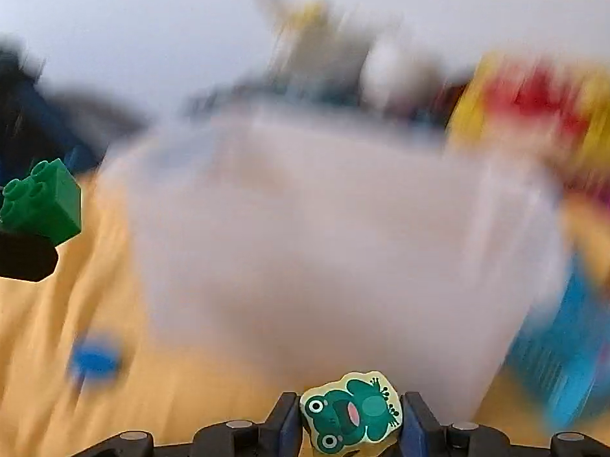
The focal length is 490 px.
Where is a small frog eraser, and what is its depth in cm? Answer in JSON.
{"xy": [354, 417], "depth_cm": 12.7}
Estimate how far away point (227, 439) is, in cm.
8.7
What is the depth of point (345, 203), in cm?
39.0
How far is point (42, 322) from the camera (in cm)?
31.9
